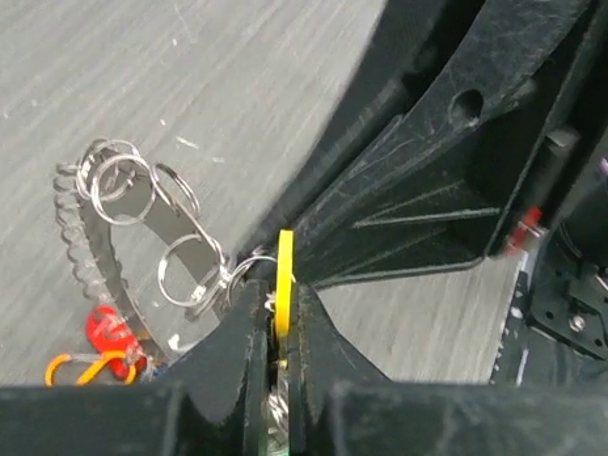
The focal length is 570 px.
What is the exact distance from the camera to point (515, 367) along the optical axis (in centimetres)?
39.5

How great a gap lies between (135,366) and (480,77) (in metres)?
0.255

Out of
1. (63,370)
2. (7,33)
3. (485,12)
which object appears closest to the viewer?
(485,12)

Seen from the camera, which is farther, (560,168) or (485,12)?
(560,168)

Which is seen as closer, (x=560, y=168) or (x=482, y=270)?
(x=560, y=168)

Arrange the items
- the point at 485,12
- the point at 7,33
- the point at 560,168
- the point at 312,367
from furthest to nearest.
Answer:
the point at 7,33 > the point at 560,168 > the point at 485,12 > the point at 312,367

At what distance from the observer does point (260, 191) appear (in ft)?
1.349

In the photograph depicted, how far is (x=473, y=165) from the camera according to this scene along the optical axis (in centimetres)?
17.0

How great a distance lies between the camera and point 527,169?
0.161 m

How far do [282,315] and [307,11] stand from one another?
47.2 centimetres

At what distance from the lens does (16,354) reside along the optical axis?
0.309 meters

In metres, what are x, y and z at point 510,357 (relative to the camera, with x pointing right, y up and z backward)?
(0.143, -0.090, -0.397)

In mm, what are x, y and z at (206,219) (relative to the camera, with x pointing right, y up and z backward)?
(-67, 6, -386)

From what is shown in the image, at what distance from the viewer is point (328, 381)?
0.265 feet

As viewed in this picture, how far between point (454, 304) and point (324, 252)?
27.2 cm

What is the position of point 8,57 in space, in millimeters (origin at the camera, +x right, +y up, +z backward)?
(-220, 128, -412)

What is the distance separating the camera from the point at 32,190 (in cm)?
36.2

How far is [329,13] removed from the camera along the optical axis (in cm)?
53.9

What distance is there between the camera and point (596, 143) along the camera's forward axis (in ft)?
0.517

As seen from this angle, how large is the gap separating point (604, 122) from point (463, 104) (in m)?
0.041

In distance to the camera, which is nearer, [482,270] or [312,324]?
[312,324]

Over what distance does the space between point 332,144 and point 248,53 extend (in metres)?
0.347
